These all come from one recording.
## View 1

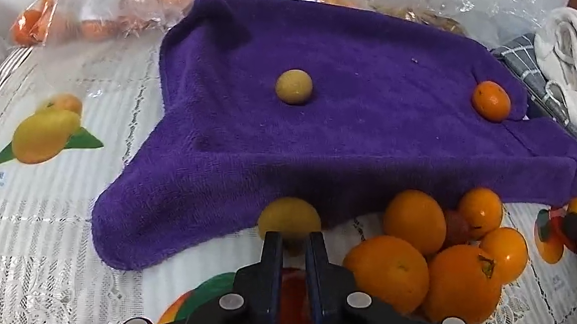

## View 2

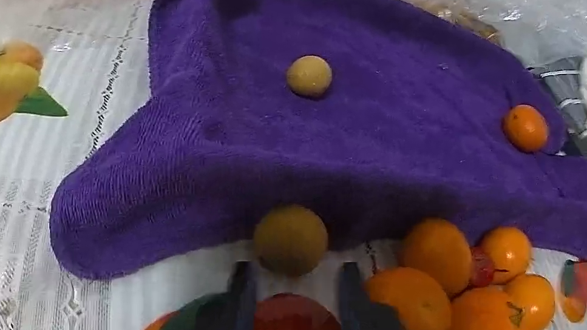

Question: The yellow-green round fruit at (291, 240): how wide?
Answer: approx. 26 millimetres

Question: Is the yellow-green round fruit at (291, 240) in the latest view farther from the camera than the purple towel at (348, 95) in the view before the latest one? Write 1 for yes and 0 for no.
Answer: 0

